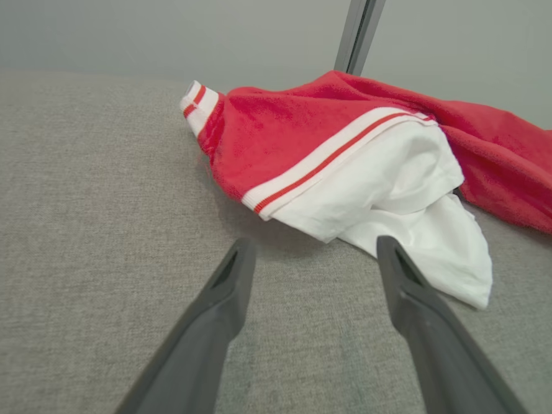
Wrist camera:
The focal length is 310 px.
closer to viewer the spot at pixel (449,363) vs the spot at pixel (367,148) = The spot at pixel (449,363)
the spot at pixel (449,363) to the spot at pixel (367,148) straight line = 0.125 meters
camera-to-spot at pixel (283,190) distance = 0.150 meters
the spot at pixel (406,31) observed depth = 0.575 meters
